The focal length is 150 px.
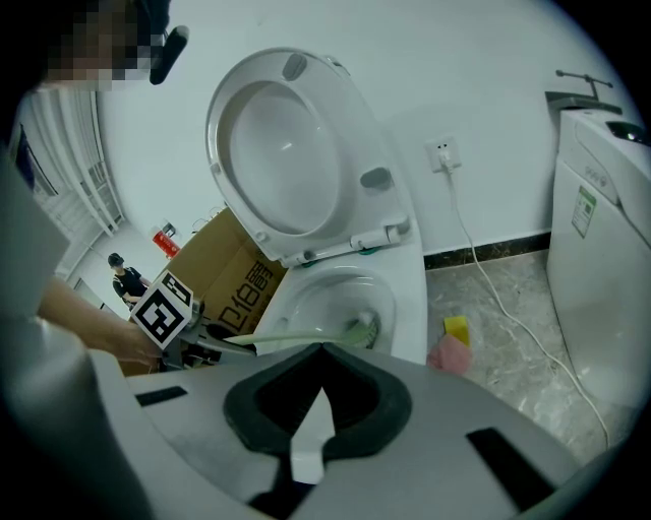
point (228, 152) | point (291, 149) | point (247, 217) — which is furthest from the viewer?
point (247, 217)

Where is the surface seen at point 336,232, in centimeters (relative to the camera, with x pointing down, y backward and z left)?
(-6.2, -28.6, -2.1)

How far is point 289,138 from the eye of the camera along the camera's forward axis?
0.201 m

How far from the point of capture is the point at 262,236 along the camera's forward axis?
0.361m

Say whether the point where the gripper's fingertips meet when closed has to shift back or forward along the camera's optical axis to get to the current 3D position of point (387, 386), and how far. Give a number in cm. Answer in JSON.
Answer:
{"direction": "back", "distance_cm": 5.2}

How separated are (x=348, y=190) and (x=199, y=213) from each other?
3.475ft

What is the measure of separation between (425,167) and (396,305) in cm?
39.3

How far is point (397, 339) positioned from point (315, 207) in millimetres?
245

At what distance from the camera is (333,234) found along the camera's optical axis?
292mm

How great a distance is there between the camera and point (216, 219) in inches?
15.18

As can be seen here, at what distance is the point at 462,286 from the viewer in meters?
0.460

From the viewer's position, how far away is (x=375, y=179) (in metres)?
0.185

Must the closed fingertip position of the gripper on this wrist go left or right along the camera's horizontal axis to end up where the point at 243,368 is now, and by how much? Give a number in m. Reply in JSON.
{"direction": "left", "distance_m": 0.036}

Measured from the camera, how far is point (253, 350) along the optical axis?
0.737ft

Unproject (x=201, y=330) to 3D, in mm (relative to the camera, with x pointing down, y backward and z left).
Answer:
(102, -189, 191)

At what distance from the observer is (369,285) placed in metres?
0.312

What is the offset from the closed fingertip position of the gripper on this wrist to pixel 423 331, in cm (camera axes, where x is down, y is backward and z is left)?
(2.5, -4.5, -12.1)

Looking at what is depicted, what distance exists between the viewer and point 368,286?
0.318 metres

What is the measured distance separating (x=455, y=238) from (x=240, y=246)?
729mm

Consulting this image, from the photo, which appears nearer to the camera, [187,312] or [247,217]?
[187,312]

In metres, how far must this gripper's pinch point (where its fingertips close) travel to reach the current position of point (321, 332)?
0.323

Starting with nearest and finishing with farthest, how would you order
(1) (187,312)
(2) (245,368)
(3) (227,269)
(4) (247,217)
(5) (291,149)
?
(2) (245,368), (1) (187,312), (5) (291,149), (4) (247,217), (3) (227,269)

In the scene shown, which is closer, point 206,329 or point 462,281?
point 206,329

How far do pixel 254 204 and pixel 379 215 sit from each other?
26.7cm

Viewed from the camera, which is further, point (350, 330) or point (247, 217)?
point (350, 330)

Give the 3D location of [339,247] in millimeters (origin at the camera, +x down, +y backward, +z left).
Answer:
(-36, -320, -29)

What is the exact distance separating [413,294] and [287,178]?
0.919 feet
